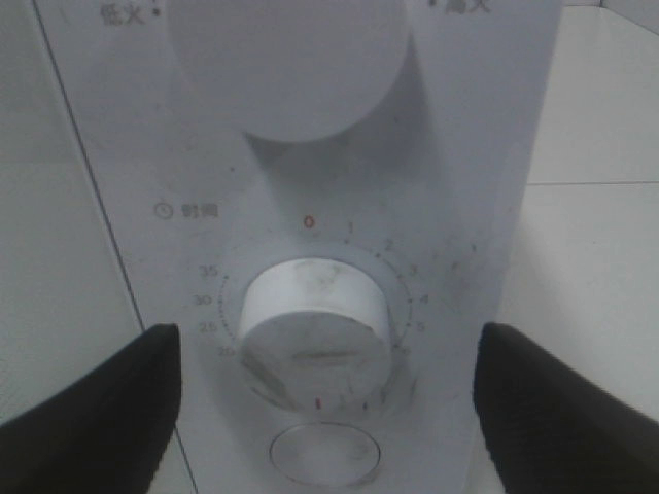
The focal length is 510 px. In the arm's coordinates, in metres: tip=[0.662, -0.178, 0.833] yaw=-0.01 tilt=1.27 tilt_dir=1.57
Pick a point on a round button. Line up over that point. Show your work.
Round button: at (323, 452)
Spot straight below the gripper: (330, 360)
Error right in the picture ≈ -0.002 m
Error up in the picture ≈ 0.012 m (measured parallel to the ground, though from here the point appears below the landing spot)
Picture right, in the arm's axes = (cos(yaw), sin(yaw)) = (cos(-0.01), sin(-0.01)) = (1.000, -0.010)
Picture up, in the arm's axes = (-sin(yaw), cos(yaw)) = (0.010, 1.000)
Move = error right · picture right + error up · picture up = -0.002 · (1.000, -0.010) + 0.012 · (0.010, 1.000) = (-0.002, 0.012) m
Goal = tip + move = (0.662, -0.178) + (-0.002, 0.012) = (0.660, -0.166) m
Length of the move = √((-0.002)² + 0.012²) = 0.012 m
Lined up before moving (within 0.02 m)? 0.012 < 0.02, so yes
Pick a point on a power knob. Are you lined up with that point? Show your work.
Power knob: at (288, 61)
Spot straight below the gripper: (330, 360)
Error right in the picture ≈ -0.006 m
Error up in the picture ≈ 0.006 m
Picture right, in the arm's axes = (cos(yaw), sin(yaw)) = (cos(-0.01), sin(-0.01)) = (1.000, -0.010)
Picture up, in the arm's axes = (-sin(yaw), cos(yaw)) = (0.010, 1.000)
Move = error right · picture right + error up · picture up = -0.006 · (1.000, -0.010) + 0.006 · (0.010, 1.000) = (-0.006, 0.006) m
Goal = tip + move = (0.662, -0.178) + (-0.006, 0.006) = (0.656, -0.172) m
Length of the move = √((-0.006)² + 0.006²) = 0.008 m
Lined up (within 0.02 m)? 0.008 < 0.02, so yes
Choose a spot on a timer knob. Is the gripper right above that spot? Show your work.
Timer knob: at (315, 313)
Spot straight below the gripper: (330, 360)
Error right in the picture ≈ -0.003 m
Error up in the picture ≈ 0.001 m
Picture right, in the arm's axes = (cos(yaw), sin(yaw)) = (cos(-0.01), sin(-0.01)) = (1.000, -0.010)
Picture up, in the arm's axes = (-sin(yaw), cos(yaw)) = (0.010, 1.000)
Move = error right · picture right + error up · picture up = -0.003 · (1.000, -0.010) + 0.001 · (0.010, 1.000) = (-0.003, 0.001) m
Goal = tip + move = (0.662, -0.178) + (-0.003, 0.001) = (0.659, -0.177) m
Length of the move = √((-0.003)² + 0.001²) = 0.003 m
Lined up (within 0.02 m)? 0.003 < 0.02, so yes
